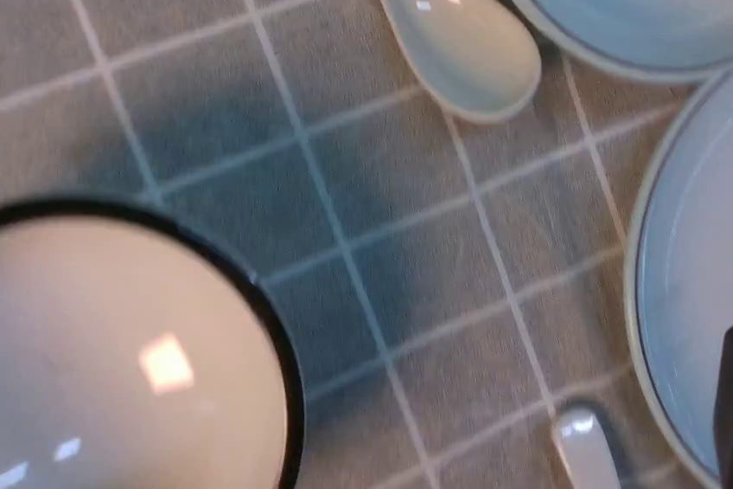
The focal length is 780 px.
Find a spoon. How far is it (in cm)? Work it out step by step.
Location: (578, 431)
Opposite edges: (562, 459), (608, 443)
Apparent size = √((608 - 562)² + (459 - 443)²) = 49 px
Physical size ≈ 1.8 cm
Depth = focal length · physical size / apparent size = 780 · 1.8 / 49 = 28.7 cm
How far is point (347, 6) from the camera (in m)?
0.25
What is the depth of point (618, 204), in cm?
28.0
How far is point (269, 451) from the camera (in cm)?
20.6
